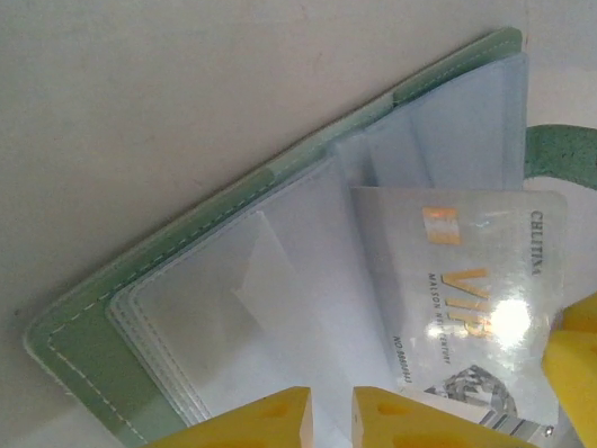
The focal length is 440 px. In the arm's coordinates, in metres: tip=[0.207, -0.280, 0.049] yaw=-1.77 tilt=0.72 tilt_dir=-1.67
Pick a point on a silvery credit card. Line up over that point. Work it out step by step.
Silvery credit card: pixel (472, 302)
Going straight down, the gripper lands at: (253, 344)
Offset right in the image ≈ 0.047 m
Offset up in the image ≈ 0.008 m
Image right, in the arm's axes = (cos(yaw), sin(yaw)) = (cos(-1.77), sin(-1.77)) = (-0.198, -0.980)
Image up, in the arm's axes = (-sin(yaw), cos(yaw)) = (0.980, -0.198)
Move = offset right × image right + offset up × image up = 0.047 × (-0.198, -0.980) + 0.008 × (0.980, -0.198) = (-0.001, -0.048) m
Target = tip + move = (0.207, -0.280) + (-0.001, -0.048) = (0.206, -0.328) m
Length of the move = √((-0.001)² + (-0.048)²) = 0.048 m
Lined up already (within 0.02 m)? 0.048 ≥ 0.02, so no
